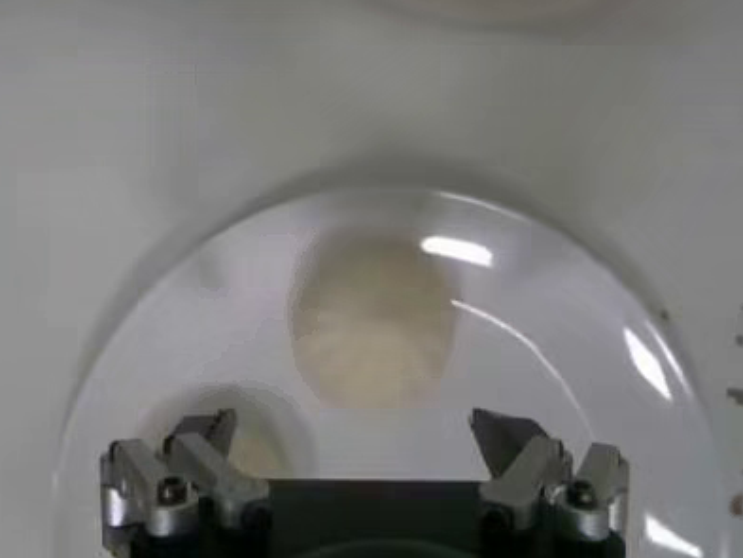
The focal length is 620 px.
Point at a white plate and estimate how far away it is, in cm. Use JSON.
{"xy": [560, 358], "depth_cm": 30.8}
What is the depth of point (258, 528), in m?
0.15
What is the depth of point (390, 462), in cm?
30.2
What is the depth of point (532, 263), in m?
0.30
